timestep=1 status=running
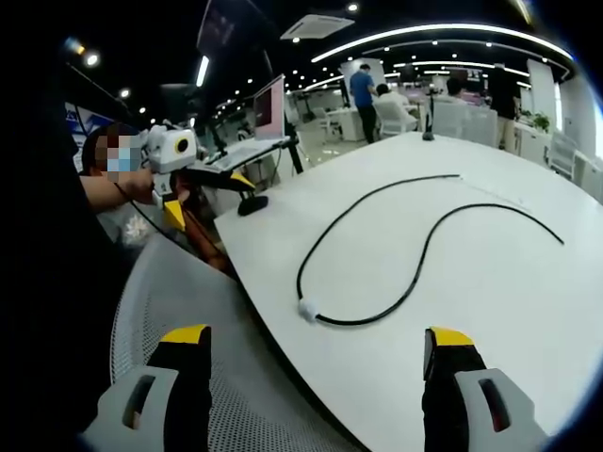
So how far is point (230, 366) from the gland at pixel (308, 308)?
5.2 inches
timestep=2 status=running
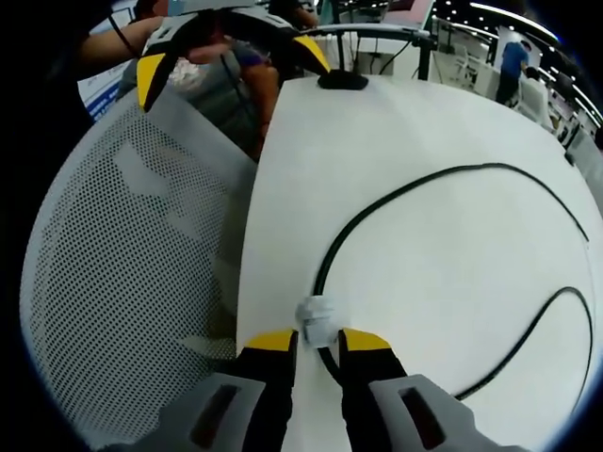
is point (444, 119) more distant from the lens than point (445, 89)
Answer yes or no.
no
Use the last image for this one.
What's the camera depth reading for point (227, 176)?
8.3 inches
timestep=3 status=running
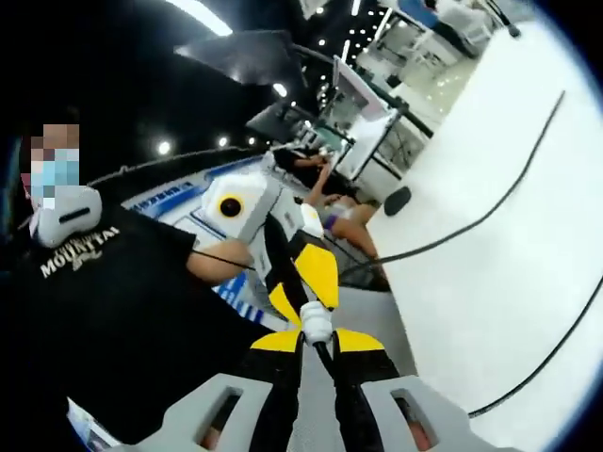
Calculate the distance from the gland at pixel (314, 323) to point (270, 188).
5.2 inches
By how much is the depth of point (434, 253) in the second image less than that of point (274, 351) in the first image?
4.0 inches
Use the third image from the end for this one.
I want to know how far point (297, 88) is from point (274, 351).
247.4 inches
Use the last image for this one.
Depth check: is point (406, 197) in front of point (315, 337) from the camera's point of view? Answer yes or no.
no
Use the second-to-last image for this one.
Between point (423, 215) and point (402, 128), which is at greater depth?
point (402, 128)
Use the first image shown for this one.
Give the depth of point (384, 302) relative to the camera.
9.6 inches
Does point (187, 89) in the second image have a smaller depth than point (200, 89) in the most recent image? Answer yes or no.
yes
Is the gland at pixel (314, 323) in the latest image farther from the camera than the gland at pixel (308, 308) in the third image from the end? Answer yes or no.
no
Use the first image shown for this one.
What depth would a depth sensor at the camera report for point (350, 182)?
22.3 inches
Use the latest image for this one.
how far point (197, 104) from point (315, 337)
118.9 inches
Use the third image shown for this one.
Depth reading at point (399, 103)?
20.1 inches
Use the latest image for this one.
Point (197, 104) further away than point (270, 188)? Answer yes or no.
yes
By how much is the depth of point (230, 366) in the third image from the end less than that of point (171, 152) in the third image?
73.5 inches
